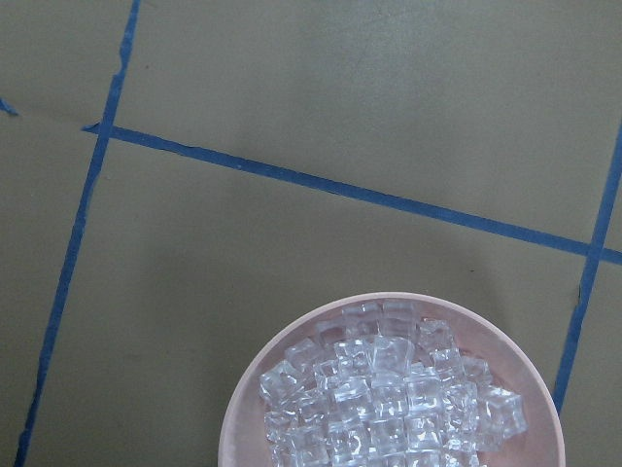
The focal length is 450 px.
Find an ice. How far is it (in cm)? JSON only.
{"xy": [392, 352], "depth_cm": 29.8}
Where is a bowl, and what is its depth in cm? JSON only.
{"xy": [538, 447], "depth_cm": 27.9}
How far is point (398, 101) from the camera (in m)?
0.361
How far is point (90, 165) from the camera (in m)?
0.366
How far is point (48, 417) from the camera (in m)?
0.366
